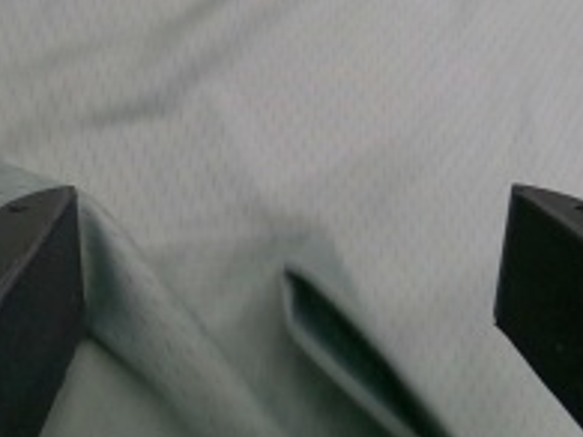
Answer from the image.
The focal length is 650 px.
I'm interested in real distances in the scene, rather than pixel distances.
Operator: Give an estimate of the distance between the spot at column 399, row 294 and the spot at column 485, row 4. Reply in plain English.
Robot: Measured point to point, the spot at column 399, row 294 and the spot at column 485, row 4 are 3.4 inches apart.
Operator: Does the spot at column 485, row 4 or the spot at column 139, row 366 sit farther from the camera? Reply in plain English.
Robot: Comparing the spot at column 485, row 4 with the spot at column 139, row 366, the object at greater depth is the spot at column 485, row 4.
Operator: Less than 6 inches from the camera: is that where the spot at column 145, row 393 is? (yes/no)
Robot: yes
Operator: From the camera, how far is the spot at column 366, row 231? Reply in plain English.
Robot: The distance from the camera to the spot at column 366, row 231 comes out to 5.1 inches.
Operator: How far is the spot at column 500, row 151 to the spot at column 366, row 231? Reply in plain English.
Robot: A string stretched from the spot at column 500, row 151 to the spot at column 366, row 231 would measure 1.6 inches.
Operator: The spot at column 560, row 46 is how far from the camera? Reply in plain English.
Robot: The distance from the camera to the spot at column 560, row 46 comes out to 6.8 inches.
